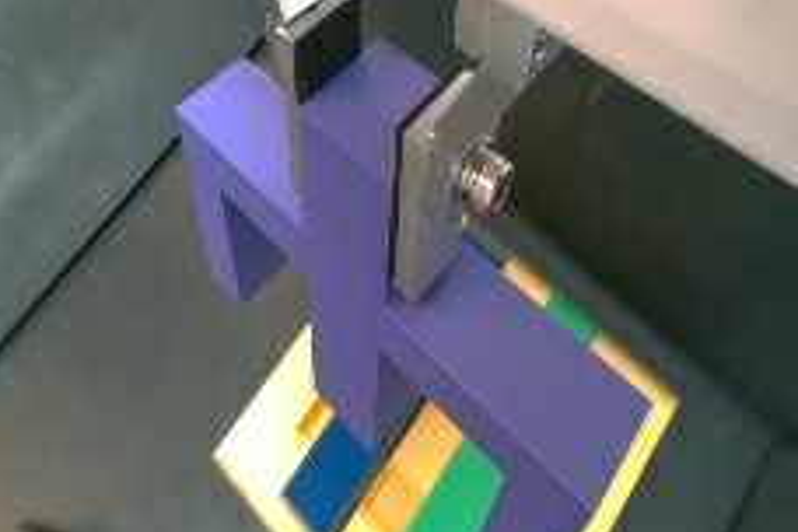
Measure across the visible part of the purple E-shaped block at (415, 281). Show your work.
Real span ~ 15.5 cm
Edge pixels: (229, 72), (604, 492)
Span in the image = sqrt((604 - 229)**2 + (492 - 72)**2) = 563 px
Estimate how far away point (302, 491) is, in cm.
35.4
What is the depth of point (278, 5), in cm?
12.7
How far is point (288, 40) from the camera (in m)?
0.127
